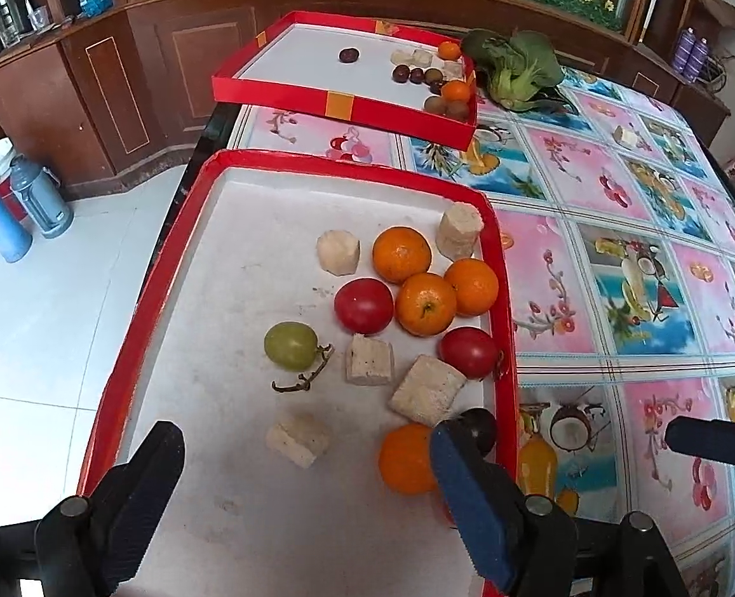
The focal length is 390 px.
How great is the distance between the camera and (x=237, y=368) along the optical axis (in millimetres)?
204

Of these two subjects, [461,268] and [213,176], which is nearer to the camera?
[461,268]

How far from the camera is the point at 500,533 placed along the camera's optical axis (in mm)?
66

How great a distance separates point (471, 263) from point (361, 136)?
187 millimetres

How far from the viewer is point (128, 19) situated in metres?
0.850

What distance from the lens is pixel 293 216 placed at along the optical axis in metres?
0.269

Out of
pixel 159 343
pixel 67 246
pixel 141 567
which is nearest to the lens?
pixel 141 567

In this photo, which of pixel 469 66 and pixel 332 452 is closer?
pixel 332 452

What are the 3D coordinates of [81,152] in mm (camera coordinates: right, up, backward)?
(-1036, 575, -1101)

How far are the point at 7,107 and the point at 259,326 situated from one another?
1495mm

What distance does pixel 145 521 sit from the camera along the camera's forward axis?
6.8 cm

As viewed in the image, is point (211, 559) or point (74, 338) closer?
point (211, 559)

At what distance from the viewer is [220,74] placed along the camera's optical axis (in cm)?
33.7

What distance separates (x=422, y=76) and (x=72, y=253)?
1.345 metres

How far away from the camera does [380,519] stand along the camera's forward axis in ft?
0.573

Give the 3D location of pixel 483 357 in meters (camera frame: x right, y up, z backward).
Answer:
(0.064, -0.031, -0.208)

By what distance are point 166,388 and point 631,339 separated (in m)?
0.331

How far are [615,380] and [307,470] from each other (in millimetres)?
222

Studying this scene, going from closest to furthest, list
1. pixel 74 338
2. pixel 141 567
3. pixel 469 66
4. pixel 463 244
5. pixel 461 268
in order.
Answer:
1. pixel 141 567
2. pixel 461 268
3. pixel 463 244
4. pixel 469 66
5. pixel 74 338

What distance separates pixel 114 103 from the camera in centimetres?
104.8

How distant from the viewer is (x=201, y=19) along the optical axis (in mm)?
930

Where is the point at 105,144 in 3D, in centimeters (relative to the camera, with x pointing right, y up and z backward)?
(-94.0, 59.6, -112.8)

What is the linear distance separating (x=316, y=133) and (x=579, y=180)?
10.75 inches
